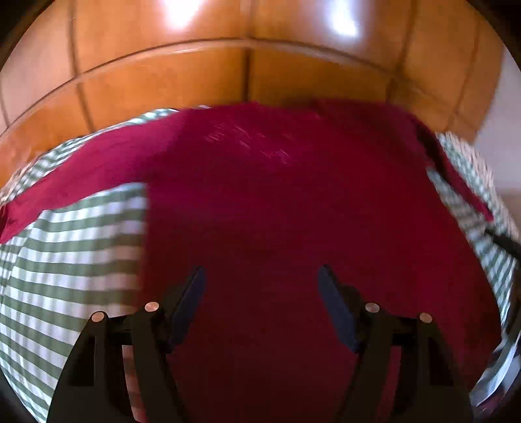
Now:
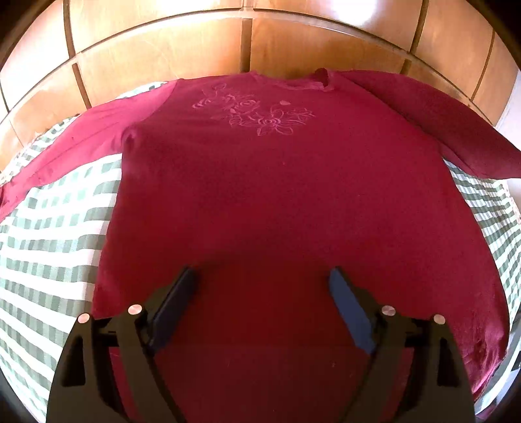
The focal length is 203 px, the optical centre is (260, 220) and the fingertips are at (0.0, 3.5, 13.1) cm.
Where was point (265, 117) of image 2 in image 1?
[271, 148]
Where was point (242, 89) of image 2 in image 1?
[248, 121]
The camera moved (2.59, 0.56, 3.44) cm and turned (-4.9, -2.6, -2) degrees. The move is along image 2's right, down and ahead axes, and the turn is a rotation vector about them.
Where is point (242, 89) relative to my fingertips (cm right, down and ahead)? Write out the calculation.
Match in image 1: (248, 121)
Lens distortion: too large to triangulate
Depth by eye ≈ 24.1 cm
Right of the camera ≈ -2.5 cm
Down from the camera ≈ -18.5 cm
Offset = (right, down, depth) − fingertips = (-2.5, -18.5, 24.1) − (0.0, 3.5, 13.1) = (-2.5, -22.0, 11.0) cm
Between the fingers? no
